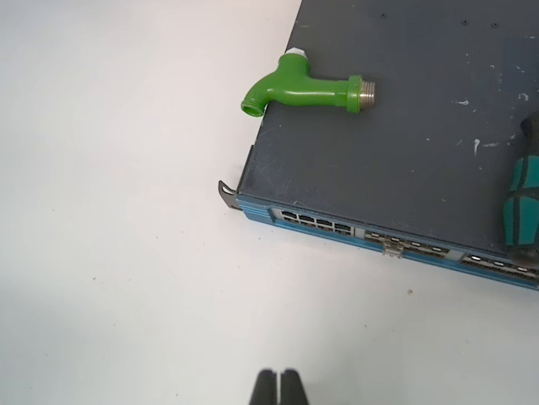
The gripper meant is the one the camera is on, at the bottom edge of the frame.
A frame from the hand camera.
<question>What's the depth of the green pipe fitting in this frame?
A. 14 centimeters B. 6 centimeters C. 30 centimeters</question>
<answer>C</answer>
<question>Along the approach direction, how far must the gripper still advance to reach the green-handled screwdriver?
A. 13 centimeters B. 7 centimeters</question>
<answer>A</answer>
<question>aligned with the green pipe fitting within 3 centimeters?
A. Yes B. No</question>
<answer>A</answer>
